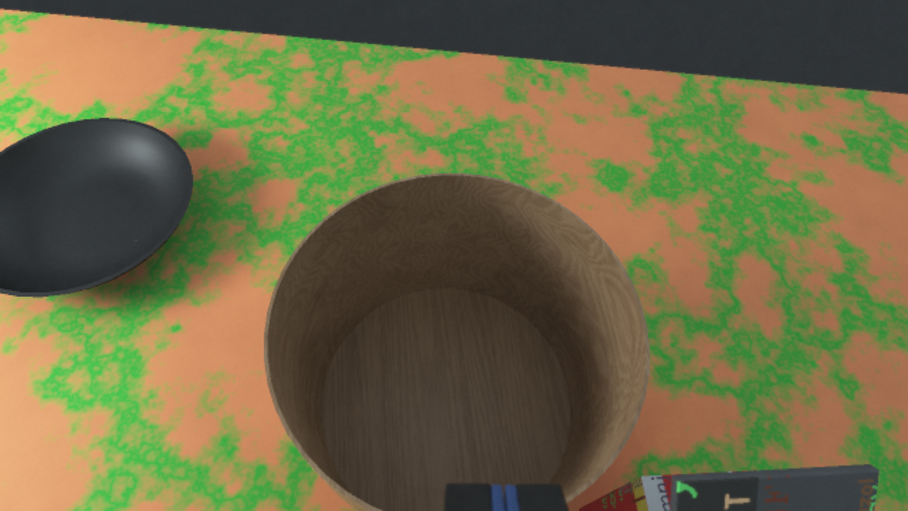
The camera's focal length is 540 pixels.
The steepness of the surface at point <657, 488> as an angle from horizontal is 0 degrees.
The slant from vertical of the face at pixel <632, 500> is 0 degrees.
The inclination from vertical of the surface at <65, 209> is 90 degrees.
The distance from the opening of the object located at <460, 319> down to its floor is 11.2 cm.
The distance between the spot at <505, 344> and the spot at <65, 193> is 33.4 cm.
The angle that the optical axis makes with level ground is 58 degrees.
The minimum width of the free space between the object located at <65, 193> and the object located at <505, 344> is 12.4 cm.
